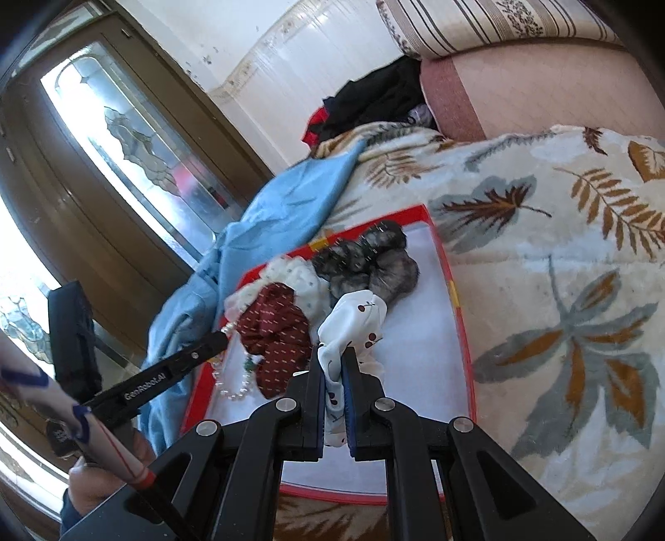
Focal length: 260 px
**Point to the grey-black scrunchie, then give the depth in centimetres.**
(366, 258), 21.4cm

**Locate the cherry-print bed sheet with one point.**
Can't see any cherry-print bed sheet.

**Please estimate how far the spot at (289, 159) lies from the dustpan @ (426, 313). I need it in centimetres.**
Not in this picture.

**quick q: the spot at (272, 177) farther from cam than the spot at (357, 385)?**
Yes.

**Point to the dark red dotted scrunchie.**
(274, 329)

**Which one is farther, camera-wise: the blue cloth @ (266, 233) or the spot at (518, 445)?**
blue cloth @ (266, 233)

